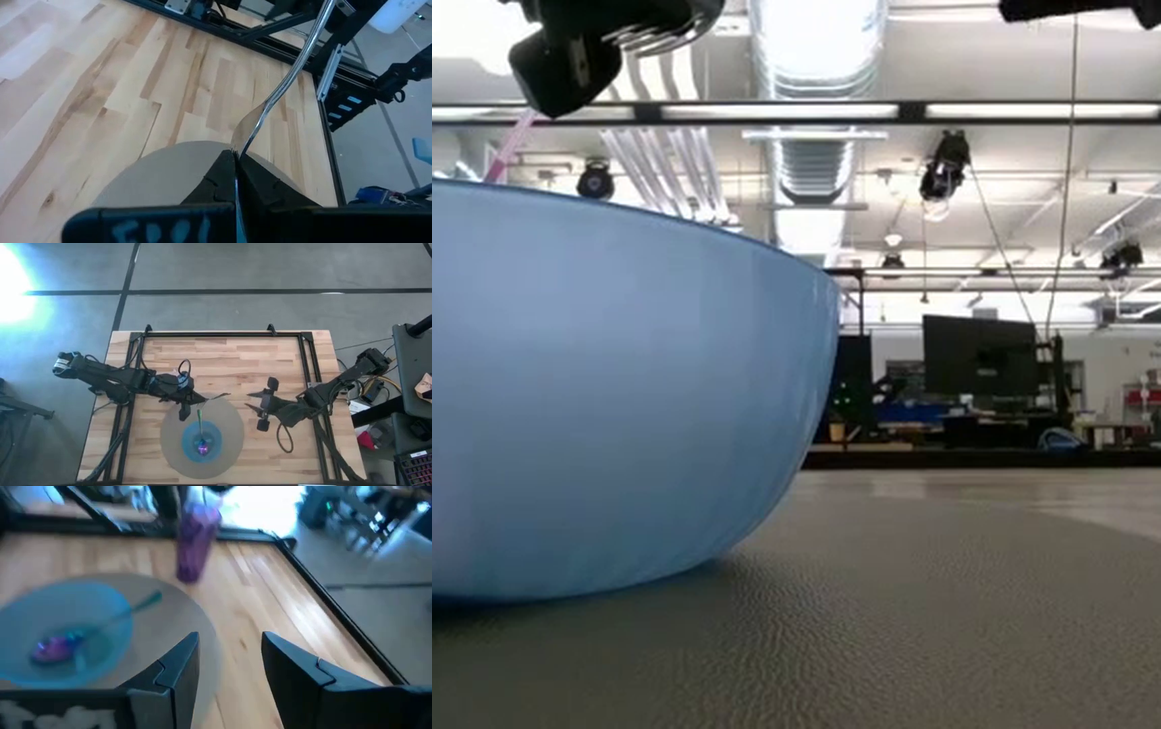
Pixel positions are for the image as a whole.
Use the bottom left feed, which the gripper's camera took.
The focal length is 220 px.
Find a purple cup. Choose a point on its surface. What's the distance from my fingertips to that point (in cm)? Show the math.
Where the fingertips would meet: pixel (236, 643), depth ~ 10.9 cm
Purple cup: pixel (195, 541), depth ~ 43.2 cm
Forward = object depth - fingertip depth = 43.2 - 10.9 = 32.3 cm
Right of the fingertips ~ -4.7 cm
Down from the fingertips ~ -14.6 cm
Total distance = sqrt(forward**2 + right**2 + down**2) = sqrt(32.3**2 + (-4.7)**2 + (-14.6)**2) = 35.8 cm
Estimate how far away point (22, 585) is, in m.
0.40
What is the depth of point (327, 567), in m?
2.52
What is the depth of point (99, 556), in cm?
50.8
